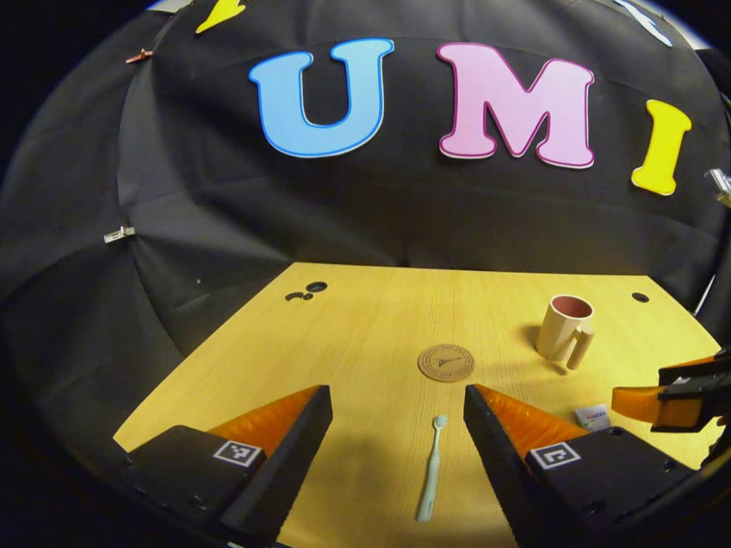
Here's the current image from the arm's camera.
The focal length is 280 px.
Along the optical axis, what's the offset from the toothbrush seen at (432, 470) to the surface at (382, 266)? Reply in plain English. 495 millimetres, approximately.
Where along the depth axis is the surface at (446, 95), counting from the camera? Reply in plain English. About 426 millimetres.
What's the range from the camera to the surface at (325, 200)? Reply in plain English. I'd say 631 millimetres.
Is the surface at (181, 310) out past 340 millimetres from the camera? (Y/N) Y
1000 millimetres: is the surface at (466, 347) farther than that from the camera? (Y/N) N
Measure how far the surface at (443, 137) and the toothbrush seen at (432, 470) are from each other. Reply in plain English. Best guess: 628 millimetres.
Guess how far the surface at (443, 137) is from the lens. Reply in plain English. I'd estimate 483 millimetres.
How far is the surface at (325, 200) from the surface at (466, 347)? Reply in plain English. Close to 478 millimetres.
